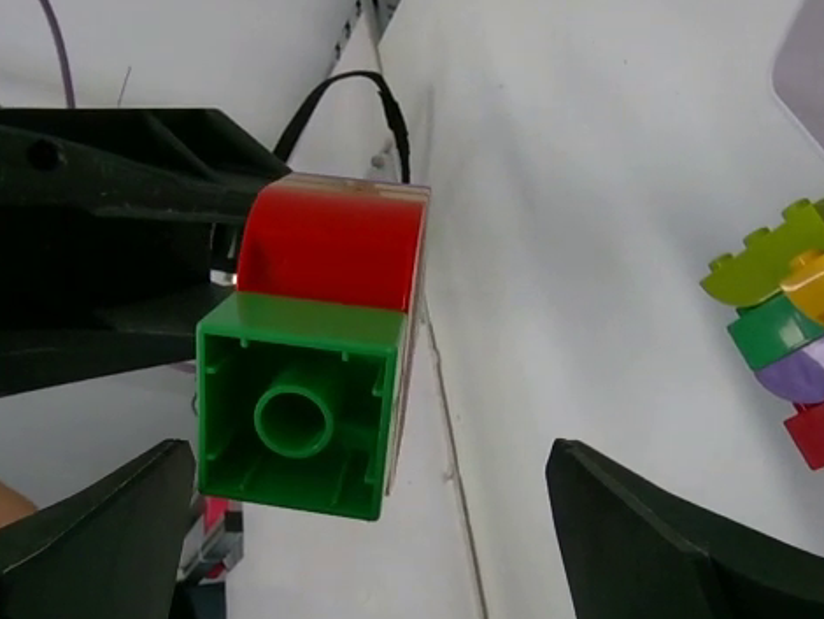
Prompt: In a depth map where nearer surfaces are rendered brighter, which of the green brick at x=768, y=330 or the green lego at x=297, y=374 would appear darker? Return JSON.
Response: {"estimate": "the green brick"}

Prompt: When the green brick at x=768, y=330 is spotted after the green lego at x=297, y=374 during a straight side-to-side glance across the photo, toward which side, right or left, is the glance moving? Return JSON.
Response: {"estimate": "right"}

Prompt: From the camera's view, does putting your hand on the right side of the green lego at x=297, y=374 and pushing move the green lego at x=297, y=374 toward the green brick at x=768, y=330? Return JSON.
Response: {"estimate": "no"}

Prompt: Pulled directly away from the camera, would the green brick at x=768, y=330 lead the way ahead of the green lego at x=297, y=374? Return JSON.
Response: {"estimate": "yes"}

